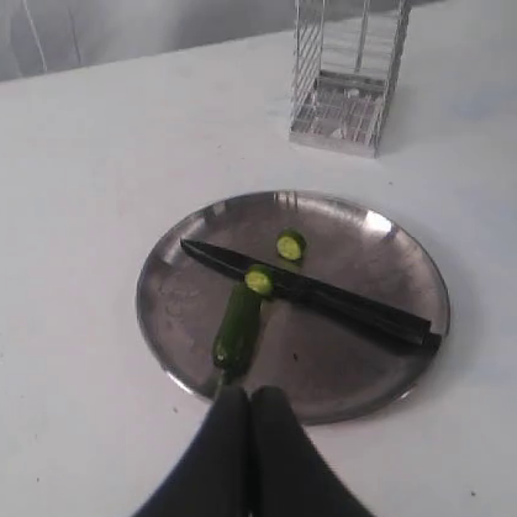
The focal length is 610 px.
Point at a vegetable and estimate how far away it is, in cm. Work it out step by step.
Location: (238, 331)
Opposite edges: (219, 328), (257, 341)
Span in the image = sqrt((257 - 219)^2 + (341 - 328)^2) = 40 px
Actual span: about 3.2 cm
Depth = focal length * actual span / span in the image = 610 * 3.2 / 40 = 48.8 cm
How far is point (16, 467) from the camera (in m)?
0.41
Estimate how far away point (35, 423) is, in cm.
43.7
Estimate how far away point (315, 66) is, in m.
0.79
